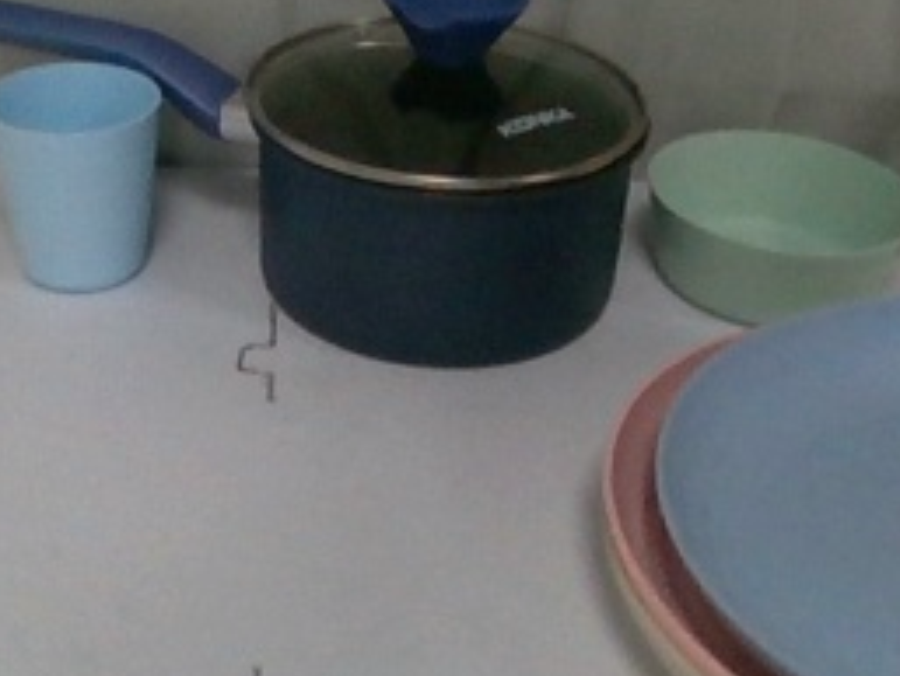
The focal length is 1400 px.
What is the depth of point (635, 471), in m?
0.47
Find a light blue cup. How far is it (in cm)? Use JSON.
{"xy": [71, 208], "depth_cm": 59.7}
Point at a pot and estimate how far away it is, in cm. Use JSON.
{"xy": [471, 236], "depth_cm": 53.8}
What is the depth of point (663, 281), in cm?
64.1
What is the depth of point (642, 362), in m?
0.58
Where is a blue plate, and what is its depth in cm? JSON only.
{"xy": [873, 464], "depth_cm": 50.1}
